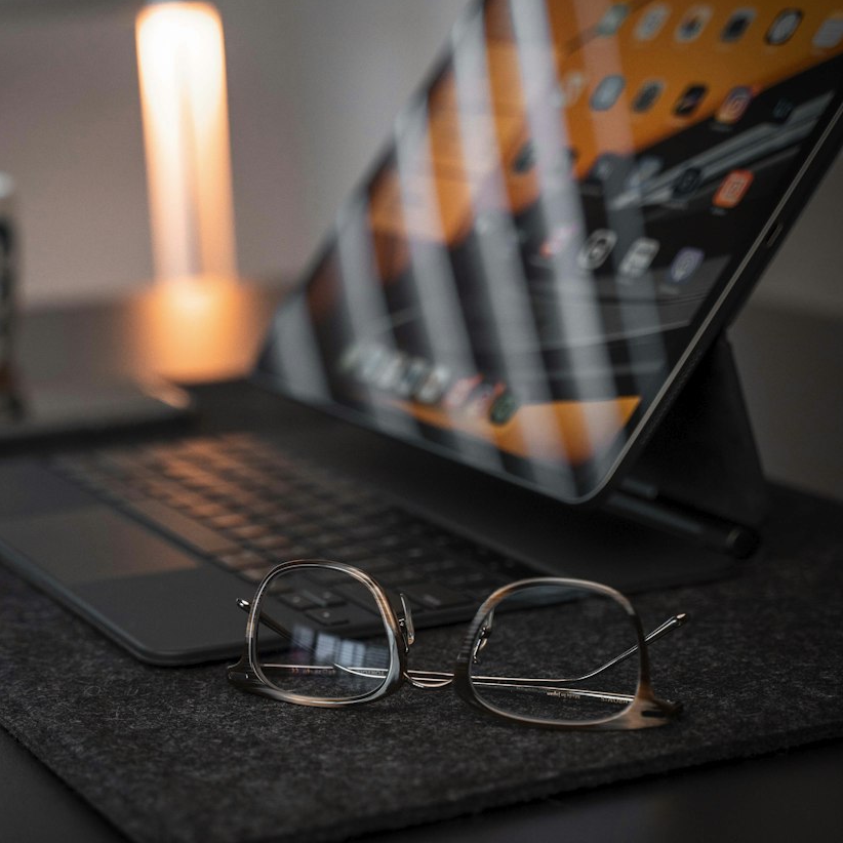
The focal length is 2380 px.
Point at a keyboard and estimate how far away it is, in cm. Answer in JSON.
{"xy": [289, 518], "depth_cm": 94.2}
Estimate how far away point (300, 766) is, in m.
0.702
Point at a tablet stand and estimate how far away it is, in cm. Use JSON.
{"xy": [700, 465], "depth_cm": 90.3}
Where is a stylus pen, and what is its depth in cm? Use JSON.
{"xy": [688, 523], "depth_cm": 90.2}
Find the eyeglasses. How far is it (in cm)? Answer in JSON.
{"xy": [493, 660], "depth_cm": 78.0}
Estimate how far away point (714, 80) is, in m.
0.945
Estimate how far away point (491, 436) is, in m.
0.949
